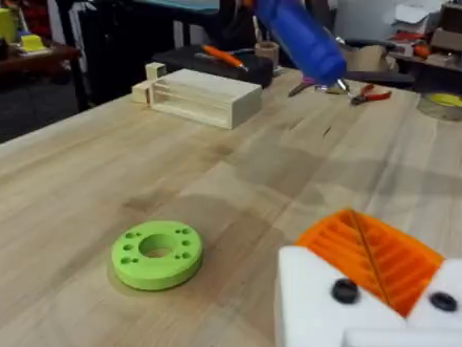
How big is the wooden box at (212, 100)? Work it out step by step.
True size ≈ 20.8 cm
Edges: (152, 87), (257, 110)
Apparent size = √((257 − 152)² + (110 − 87)²) = 107 px
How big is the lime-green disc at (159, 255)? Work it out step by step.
True size ≈ 8.7 cm
Edges: (111, 255), (201, 255)
Apparent size = 201 − 111 = 90 px
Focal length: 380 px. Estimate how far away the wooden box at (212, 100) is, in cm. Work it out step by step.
Distance from the camera = focal length × true size ÷ apparent size = 380 × 20.8 ÷ 107 = 73.9 cm
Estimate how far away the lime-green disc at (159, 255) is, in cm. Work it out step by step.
Distance from the camera = focal length × true size ÷ apparent size = 380 × 8.7 ÷ 90 = 36.7 cm
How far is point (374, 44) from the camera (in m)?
1.700
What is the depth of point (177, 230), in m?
0.409
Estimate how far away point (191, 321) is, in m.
0.337
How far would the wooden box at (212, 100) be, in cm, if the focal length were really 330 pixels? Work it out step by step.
Distance from the camera = focal length × true size ÷ apparent size = 330 × 20.8 ÷ 107 = 64.1 cm
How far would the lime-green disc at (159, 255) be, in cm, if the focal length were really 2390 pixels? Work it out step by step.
Distance from the camera = focal length × true size ÷ apparent size = 2390 × 8.7 ÷ 90 = 231.0 cm
